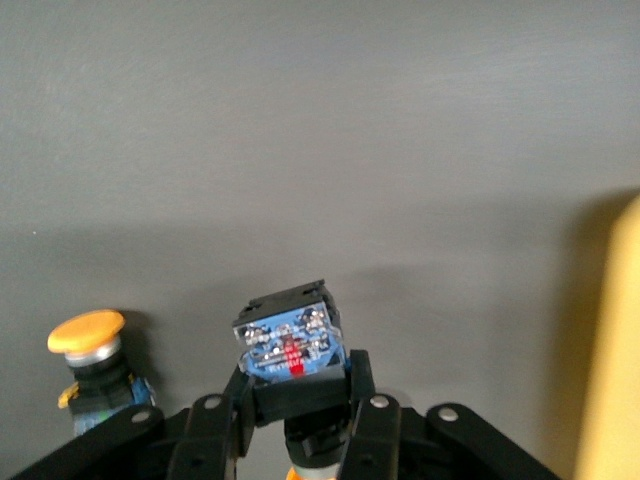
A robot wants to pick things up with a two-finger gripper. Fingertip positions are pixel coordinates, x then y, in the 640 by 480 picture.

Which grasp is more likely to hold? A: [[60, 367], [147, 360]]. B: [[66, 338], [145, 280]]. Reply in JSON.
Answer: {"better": "A", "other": "slips"}

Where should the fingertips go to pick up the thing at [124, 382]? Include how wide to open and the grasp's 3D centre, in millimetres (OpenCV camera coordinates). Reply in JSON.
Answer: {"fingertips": [[52, 372], [149, 355]], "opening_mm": 63, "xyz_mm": [-139, 77, 240]}

